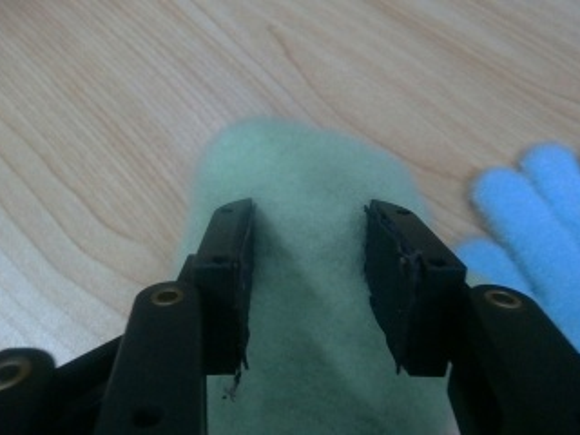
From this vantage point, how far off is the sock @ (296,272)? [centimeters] 9.1 centimeters.
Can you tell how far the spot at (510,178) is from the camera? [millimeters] 130 millimeters.
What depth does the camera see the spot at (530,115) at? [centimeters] 14.9 centimeters.
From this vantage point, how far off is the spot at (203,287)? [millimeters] 64 millimeters.
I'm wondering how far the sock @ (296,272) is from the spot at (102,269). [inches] 2.4 inches.
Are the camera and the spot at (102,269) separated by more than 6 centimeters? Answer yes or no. Yes.
